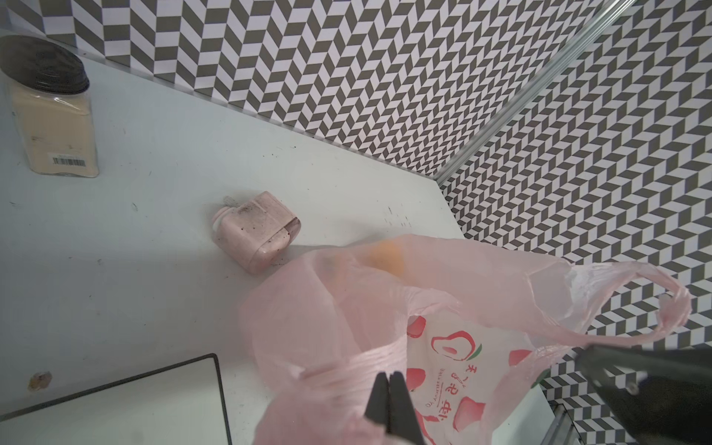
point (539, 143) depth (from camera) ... 70 centimeters
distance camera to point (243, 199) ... 36 centimeters
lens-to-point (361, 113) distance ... 58 centimeters
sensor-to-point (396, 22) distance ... 45 centimeters
